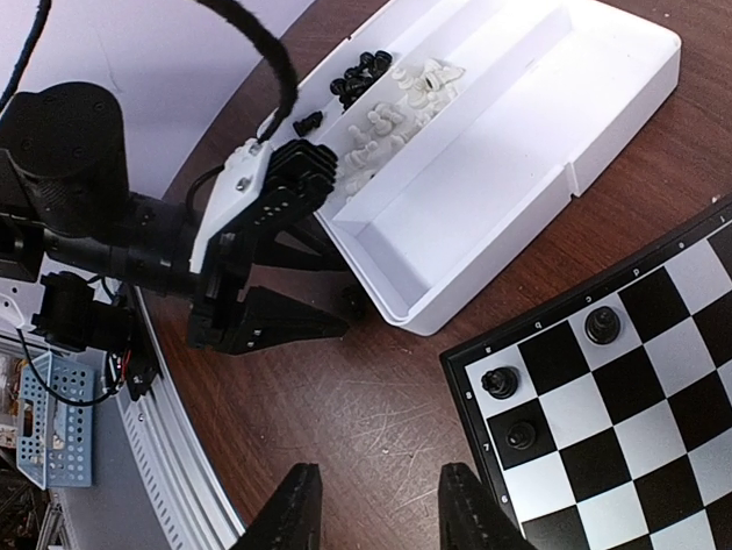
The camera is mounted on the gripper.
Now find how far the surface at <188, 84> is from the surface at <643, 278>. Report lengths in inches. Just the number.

24.0

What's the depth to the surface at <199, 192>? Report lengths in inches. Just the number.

19.0

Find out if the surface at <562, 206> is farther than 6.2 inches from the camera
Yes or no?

yes

